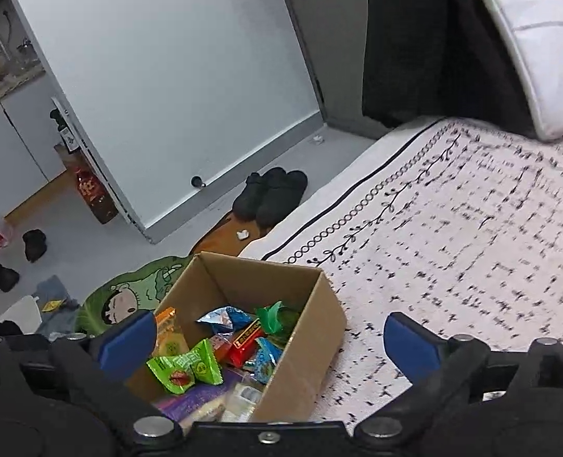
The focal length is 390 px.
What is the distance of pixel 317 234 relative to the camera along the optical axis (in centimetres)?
48.2

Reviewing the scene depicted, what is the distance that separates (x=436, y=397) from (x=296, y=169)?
1.432m

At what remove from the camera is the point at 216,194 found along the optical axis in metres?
1.465

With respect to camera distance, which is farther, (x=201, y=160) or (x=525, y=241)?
(x=201, y=160)

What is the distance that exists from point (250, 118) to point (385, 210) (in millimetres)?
1087

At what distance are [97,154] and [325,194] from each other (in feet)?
3.120

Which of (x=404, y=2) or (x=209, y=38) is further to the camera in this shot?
(x=209, y=38)

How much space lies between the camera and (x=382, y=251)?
430 mm

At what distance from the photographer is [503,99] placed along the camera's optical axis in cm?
46.8

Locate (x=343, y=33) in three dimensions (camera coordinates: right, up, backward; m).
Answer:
(0.225, 0.696, -1.252)

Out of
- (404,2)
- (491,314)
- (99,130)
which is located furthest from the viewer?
(99,130)

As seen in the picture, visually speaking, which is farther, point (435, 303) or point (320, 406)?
point (435, 303)

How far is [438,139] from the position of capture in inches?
21.31

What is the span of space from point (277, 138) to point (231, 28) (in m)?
0.484

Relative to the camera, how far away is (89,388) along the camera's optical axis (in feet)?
0.211

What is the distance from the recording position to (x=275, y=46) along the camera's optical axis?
1.396 metres

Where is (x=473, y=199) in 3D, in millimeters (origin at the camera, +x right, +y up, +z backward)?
(236, 34, -434)

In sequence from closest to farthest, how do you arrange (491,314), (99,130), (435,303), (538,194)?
1. (491,314)
2. (435,303)
3. (538,194)
4. (99,130)

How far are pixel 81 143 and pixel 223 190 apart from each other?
0.579 metres

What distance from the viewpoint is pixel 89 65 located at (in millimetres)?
1034

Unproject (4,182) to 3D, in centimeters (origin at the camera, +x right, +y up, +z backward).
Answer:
(-168.4, 27.4, -191.6)

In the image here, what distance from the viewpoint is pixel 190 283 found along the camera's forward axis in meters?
0.393

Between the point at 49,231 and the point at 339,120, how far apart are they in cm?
154.6
